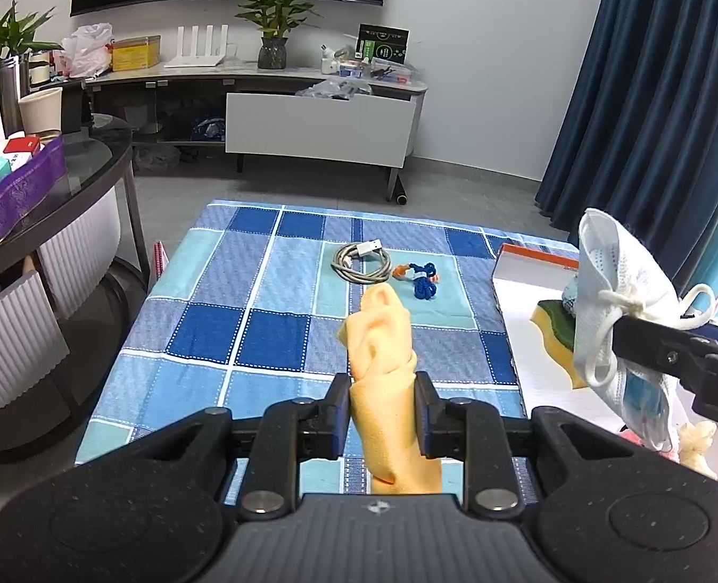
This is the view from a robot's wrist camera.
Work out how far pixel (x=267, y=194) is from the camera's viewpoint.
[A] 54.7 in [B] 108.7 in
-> [A]
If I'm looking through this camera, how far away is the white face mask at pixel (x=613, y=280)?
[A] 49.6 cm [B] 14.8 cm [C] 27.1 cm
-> [B]
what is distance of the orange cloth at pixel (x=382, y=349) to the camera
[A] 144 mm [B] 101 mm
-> [A]
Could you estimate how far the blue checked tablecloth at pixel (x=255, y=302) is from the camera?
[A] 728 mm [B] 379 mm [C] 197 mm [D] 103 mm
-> [B]
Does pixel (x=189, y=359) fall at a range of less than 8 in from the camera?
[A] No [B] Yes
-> [A]
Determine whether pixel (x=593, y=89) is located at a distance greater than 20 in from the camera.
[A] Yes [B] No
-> [A]
